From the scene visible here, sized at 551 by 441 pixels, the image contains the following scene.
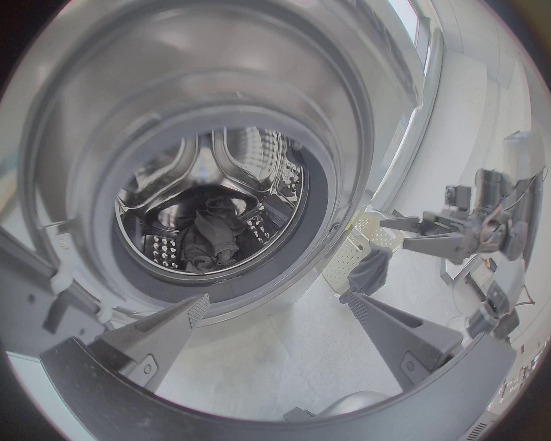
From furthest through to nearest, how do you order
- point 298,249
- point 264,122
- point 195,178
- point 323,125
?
1. point 195,178
2. point 298,249
3. point 323,125
4. point 264,122

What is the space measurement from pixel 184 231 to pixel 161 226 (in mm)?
91

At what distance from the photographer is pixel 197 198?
1.299 ft

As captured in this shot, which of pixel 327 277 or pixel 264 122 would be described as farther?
pixel 327 277

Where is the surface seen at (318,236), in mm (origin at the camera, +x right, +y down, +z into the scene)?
(78, 30, 264)

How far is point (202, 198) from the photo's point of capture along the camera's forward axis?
1.327 ft

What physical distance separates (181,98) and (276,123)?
0.066 meters

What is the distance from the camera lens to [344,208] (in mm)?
257

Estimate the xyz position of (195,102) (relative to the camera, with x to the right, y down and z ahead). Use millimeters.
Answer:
(-46, -68, 66)

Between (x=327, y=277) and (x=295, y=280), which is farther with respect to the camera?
(x=327, y=277)

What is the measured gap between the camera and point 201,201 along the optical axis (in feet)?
1.343

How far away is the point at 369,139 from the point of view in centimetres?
16.2

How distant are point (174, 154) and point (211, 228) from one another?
0.658 ft

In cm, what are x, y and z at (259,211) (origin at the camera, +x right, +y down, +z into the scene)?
(-5.5, -3.1, 54.6)

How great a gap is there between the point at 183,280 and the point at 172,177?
24.7 cm

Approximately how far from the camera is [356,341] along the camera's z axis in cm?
48.9

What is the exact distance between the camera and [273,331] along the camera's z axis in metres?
0.487

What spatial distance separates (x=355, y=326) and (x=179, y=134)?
0.847 meters

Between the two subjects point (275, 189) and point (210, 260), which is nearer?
point (210, 260)

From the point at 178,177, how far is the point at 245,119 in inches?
12.93

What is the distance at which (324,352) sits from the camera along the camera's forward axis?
1.457 ft

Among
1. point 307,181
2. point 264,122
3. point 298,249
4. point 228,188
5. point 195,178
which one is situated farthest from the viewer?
point 228,188

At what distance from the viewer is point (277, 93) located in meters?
0.087
